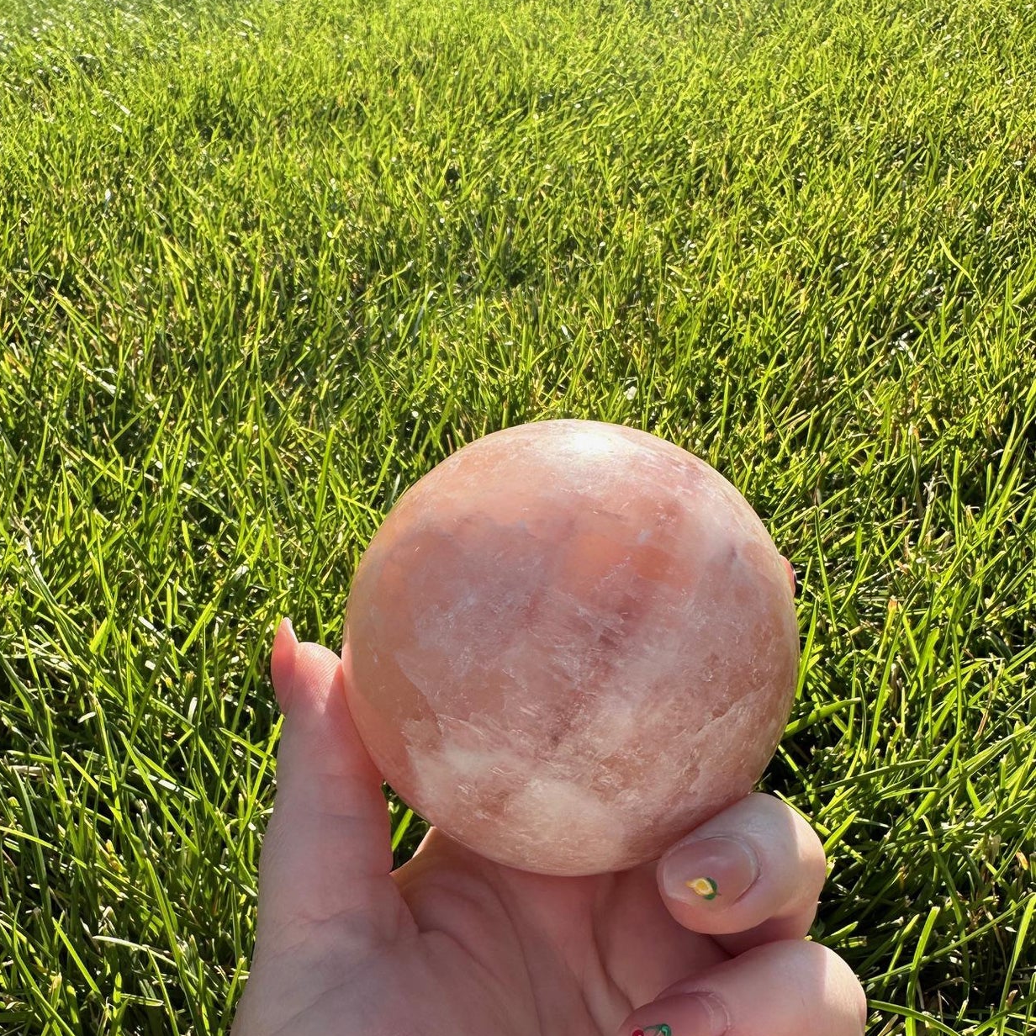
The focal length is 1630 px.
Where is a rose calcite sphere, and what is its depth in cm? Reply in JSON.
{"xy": [570, 647], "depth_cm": 26.1}
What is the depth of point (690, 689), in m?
0.262
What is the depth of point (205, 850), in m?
0.334
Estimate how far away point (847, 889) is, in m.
0.340
